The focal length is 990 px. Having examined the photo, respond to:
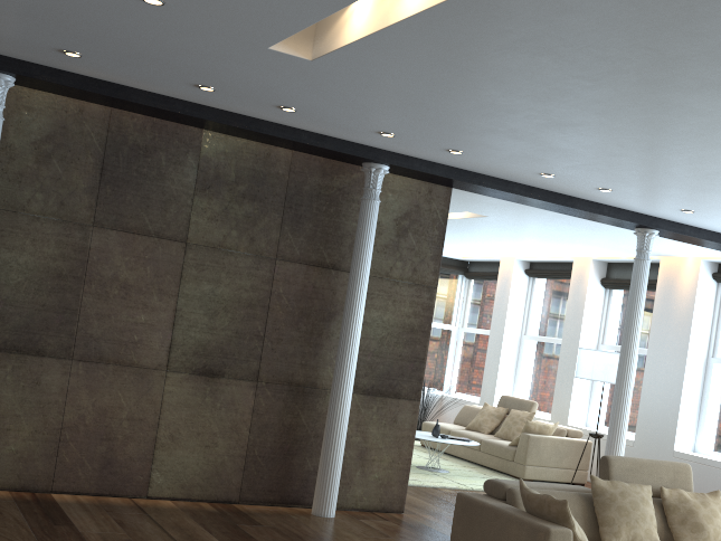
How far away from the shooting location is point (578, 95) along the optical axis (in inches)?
217

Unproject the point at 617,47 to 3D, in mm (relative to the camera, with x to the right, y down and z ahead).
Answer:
(1184, -1024, 4593)

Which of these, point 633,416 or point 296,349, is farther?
point 633,416

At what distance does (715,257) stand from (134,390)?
733 centimetres

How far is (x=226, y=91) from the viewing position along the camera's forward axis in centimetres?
676

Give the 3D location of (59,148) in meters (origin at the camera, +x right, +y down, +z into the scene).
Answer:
(-2.19, -0.89, 7.31)

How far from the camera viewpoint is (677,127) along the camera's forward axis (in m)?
5.87

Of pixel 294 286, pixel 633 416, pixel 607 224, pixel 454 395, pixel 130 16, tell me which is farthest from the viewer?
pixel 454 395

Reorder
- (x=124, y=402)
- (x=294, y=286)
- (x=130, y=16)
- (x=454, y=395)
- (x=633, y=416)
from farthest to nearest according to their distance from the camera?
1. (x=454, y=395)
2. (x=633, y=416)
3. (x=294, y=286)
4. (x=124, y=402)
5. (x=130, y=16)

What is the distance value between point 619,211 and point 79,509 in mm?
5326

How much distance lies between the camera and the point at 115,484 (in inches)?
295

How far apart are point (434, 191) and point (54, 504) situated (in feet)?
13.3

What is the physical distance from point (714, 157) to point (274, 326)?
3.61 meters

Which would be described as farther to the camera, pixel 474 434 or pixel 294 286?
pixel 474 434

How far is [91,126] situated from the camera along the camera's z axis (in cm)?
741

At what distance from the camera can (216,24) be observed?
522 centimetres

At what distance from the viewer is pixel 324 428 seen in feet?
27.1

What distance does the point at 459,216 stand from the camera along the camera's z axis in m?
11.6

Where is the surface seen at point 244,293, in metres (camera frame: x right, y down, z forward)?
(-0.93, 0.19, 7.94)

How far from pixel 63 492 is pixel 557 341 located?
8956 mm

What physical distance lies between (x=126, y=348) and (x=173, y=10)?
3198 mm

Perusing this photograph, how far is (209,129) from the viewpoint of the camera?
770 centimetres

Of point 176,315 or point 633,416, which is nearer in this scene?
point 176,315
